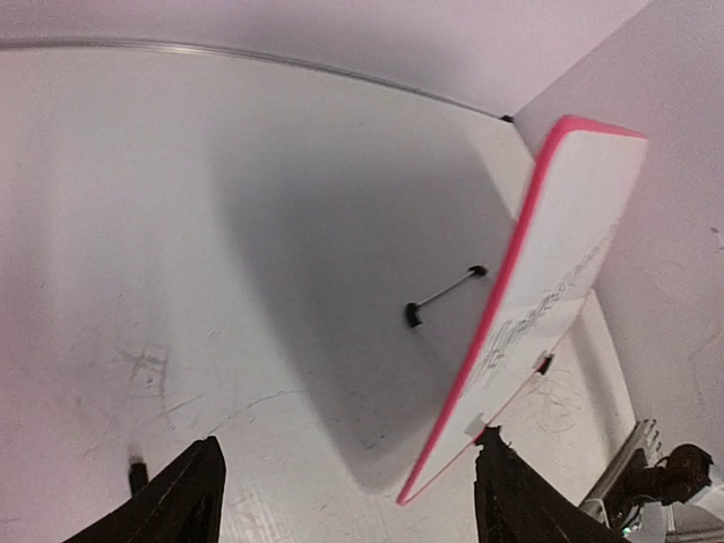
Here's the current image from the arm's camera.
- how much further does the gripper need to advance to be level with the thin black strut @ (413, 315)
Report lengths in inches. Return JSON.
- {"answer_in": 10.7}
- Left/right offset of the thin black strut @ (413, 315) with respect to the end effector, in inches? Return JSON. Positive means left.
- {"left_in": -2.4}
